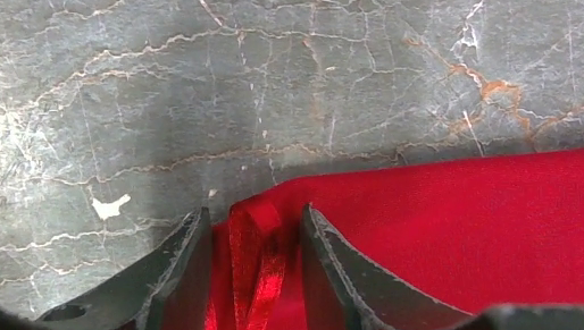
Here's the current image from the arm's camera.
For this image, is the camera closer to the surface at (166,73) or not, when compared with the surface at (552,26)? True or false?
True.
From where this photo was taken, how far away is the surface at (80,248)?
0.144 metres.
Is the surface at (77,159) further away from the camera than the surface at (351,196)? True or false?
False.
